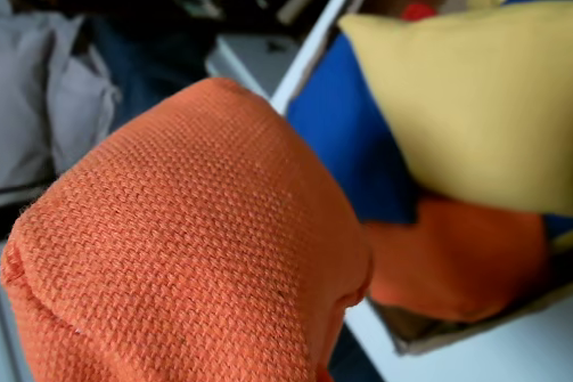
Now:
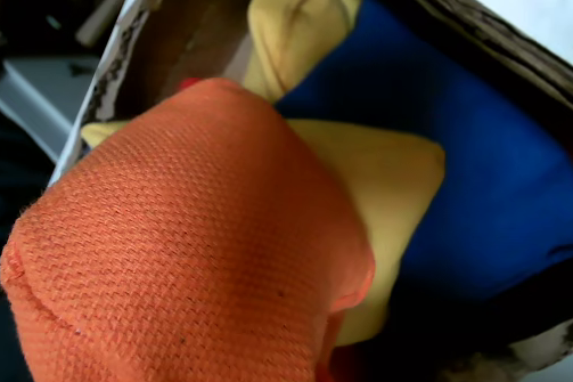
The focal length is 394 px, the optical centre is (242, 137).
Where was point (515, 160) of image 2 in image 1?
out of view
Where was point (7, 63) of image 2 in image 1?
[220, 37]
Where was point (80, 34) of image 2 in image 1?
[280, 13]
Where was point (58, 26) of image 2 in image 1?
[265, 6]
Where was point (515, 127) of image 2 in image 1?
out of view
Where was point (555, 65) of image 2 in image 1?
out of view
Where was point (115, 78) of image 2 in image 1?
out of view
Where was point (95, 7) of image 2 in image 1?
out of view
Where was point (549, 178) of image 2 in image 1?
out of view
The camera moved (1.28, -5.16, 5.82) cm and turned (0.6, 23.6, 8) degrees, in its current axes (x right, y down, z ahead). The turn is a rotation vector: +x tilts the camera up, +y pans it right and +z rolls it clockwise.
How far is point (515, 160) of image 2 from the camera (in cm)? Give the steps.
Same point in image 1: out of view, so can't triangulate
Depth by eye ≈ 10.8 cm
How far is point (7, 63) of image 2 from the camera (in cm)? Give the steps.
Same point in image 1: (220, 37)
Lens distortion: small
With the camera's turn undone = (220, 37) rotated by (-0.6, -23.6, -8) degrees = (28, 46)
Parallax in x = 28 - 7 = 21 px
Pixels from centre = 28 - 242 = -214 px
Depth = (focal length · move right - pixels from centre · move ahead) / parallax = (394 · 1.28 - (-214) · 5.82) / 21 = (504.32 - (-1245.48)) / 21 = 1749.8 / 21 = 83.3 cm
